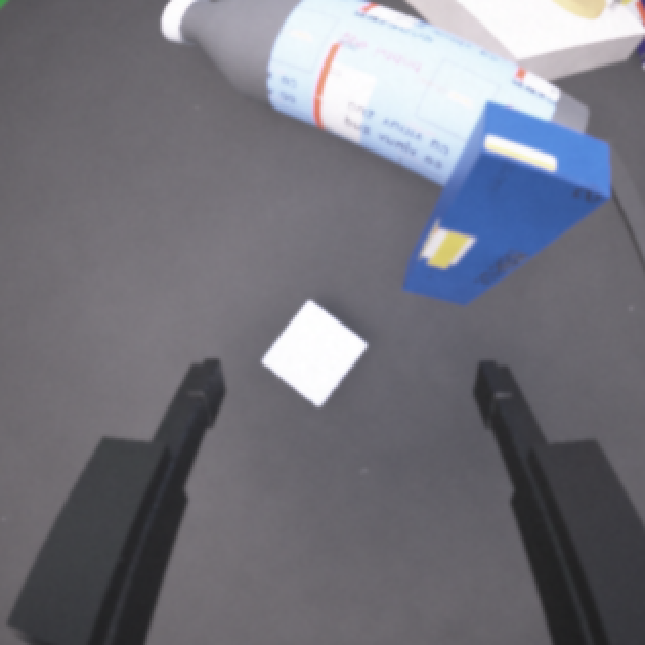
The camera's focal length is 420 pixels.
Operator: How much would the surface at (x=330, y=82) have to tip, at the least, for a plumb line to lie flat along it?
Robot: ~33 deg
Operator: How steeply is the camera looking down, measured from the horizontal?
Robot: ~80 deg
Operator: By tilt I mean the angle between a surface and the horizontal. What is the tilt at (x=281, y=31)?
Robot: ~32 deg
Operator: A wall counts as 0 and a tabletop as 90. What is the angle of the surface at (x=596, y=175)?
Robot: ~89 deg
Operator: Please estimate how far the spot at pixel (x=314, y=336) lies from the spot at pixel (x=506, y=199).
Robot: ~10.2 cm
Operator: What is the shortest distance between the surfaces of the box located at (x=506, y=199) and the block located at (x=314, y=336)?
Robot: ~3.2 cm
